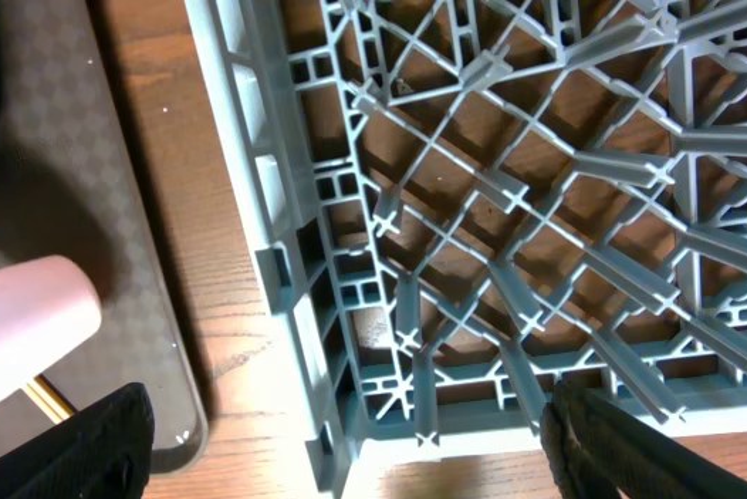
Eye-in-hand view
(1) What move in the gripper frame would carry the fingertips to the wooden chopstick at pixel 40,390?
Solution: 9.2 in left; 6.7 in down; 8.0 in forward.
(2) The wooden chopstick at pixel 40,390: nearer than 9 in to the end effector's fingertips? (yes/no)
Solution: No.
